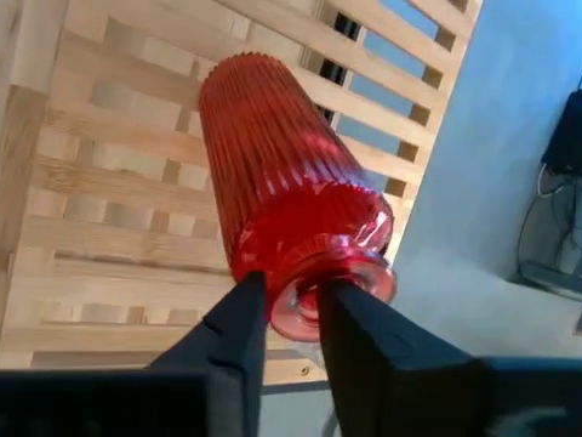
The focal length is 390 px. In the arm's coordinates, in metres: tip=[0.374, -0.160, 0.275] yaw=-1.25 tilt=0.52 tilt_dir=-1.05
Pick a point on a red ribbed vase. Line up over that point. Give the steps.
Red ribbed vase: pixel (283, 182)
Spot straight below the gripper: (167, 205)
Gap right in the picture ≈ 0.001 m
Gap up in the picture ≈ 0.027 m
Picture right, in the arm's axes = (cos(yaw), sin(yaw)) = (cos(-1.25), sin(-1.25)) = (0.315, -0.949)
Picture up, in the arm's axes = (-sin(yaw), cos(yaw)) = (0.949, 0.315)
Move = gap right · picture right + gap up · picture up = 0.001 · (0.315, -0.949) + 0.027 · (0.949, 0.315) = (0.026, 0.008) m
Goal = tip + move = (0.374, -0.160) + (0.026, 0.008) = (0.400, -0.152) m
Distance to move = √(0.026² + 0.008²) = 0.027 m
Lined up before the move (within 0.02 m)? 0.027 ≥ 0.02, so no
